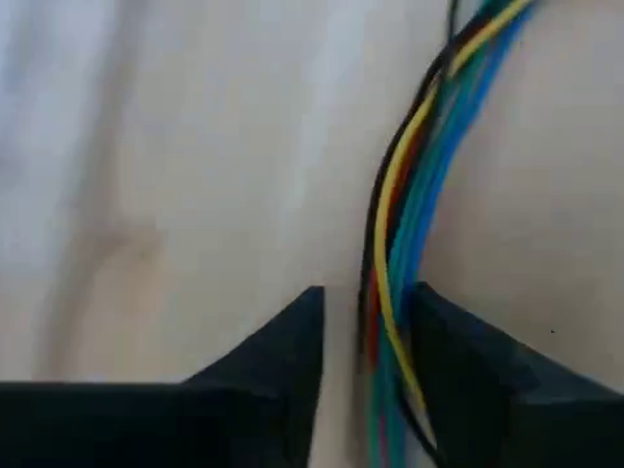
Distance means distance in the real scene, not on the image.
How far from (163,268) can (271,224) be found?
3.8 cm

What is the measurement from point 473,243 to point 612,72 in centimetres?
4.2

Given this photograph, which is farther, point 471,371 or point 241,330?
point 241,330

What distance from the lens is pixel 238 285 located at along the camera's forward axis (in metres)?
0.108

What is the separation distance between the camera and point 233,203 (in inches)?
4.26

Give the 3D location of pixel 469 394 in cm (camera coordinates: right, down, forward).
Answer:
(2.5, 2.5, 6.5)

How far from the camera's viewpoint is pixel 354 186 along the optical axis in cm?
9.7

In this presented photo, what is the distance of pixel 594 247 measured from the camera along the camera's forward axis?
0.261 ft

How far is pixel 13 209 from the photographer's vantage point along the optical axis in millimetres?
144

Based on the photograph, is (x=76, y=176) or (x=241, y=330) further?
(x=76, y=176)

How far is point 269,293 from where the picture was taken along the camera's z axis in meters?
0.105

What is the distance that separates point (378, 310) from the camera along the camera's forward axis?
96 millimetres

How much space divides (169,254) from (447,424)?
8.3cm

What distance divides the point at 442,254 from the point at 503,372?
0.107 feet

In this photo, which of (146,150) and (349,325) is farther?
(146,150)

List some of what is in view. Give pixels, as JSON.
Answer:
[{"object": "cables", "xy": [407, 215]}]

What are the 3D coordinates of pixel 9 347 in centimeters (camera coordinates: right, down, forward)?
(-10.4, 3.9, 14.7)

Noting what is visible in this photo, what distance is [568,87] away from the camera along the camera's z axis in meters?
0.081
